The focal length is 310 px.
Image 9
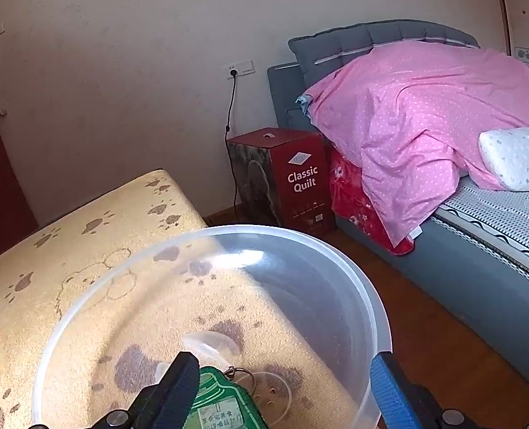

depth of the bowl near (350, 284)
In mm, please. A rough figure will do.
170
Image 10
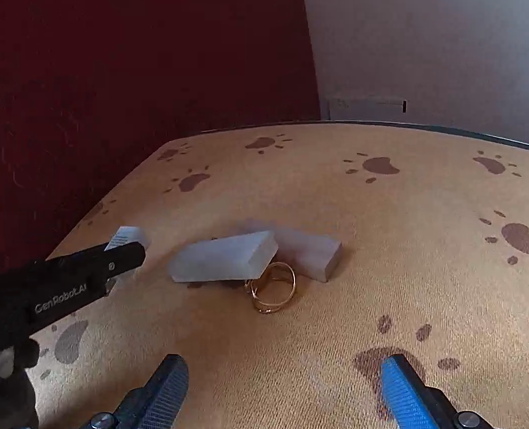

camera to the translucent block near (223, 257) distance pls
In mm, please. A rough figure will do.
198
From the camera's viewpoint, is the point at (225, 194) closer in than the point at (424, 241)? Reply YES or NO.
NO
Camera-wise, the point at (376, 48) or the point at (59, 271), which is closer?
point at (59, 271)
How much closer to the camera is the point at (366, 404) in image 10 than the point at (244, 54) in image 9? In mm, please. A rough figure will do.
1490
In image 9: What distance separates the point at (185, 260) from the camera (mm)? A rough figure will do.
270
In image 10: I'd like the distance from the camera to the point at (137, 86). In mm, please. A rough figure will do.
487
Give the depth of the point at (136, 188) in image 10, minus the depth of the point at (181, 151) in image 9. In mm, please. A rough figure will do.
-1269
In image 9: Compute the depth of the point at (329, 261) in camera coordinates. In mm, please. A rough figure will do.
191
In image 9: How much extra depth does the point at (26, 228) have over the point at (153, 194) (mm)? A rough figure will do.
801
